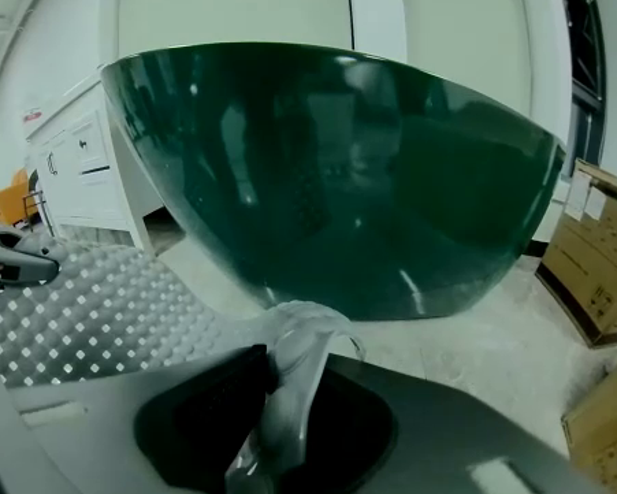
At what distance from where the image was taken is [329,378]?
0.254ft

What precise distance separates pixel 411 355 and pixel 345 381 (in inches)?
16.97

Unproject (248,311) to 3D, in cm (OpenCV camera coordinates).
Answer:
(-14.2, 15.6, 47.0)

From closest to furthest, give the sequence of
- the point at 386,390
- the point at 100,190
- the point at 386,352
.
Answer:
1. the point at 386,390
2. the point at 386,352
3. the point at 100,190

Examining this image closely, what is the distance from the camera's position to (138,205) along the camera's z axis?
656 mm

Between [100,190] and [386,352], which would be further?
[100,190]

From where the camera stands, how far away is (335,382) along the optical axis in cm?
7.5

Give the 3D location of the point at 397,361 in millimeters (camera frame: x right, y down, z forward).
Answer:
(189, 235, 389)

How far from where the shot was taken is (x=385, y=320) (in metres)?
0.478

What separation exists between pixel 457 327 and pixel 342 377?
0.568 metres

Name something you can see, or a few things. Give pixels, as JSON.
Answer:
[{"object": "dark green bathtub", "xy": [346, 174]}]

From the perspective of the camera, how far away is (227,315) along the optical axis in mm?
451

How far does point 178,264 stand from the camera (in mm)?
599

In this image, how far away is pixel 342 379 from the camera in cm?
7.4

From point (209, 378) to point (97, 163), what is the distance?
0.967 meters

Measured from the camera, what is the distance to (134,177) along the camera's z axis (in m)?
0.614

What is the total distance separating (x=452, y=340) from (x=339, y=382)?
1.727 ft

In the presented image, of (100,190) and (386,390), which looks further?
(100,190)
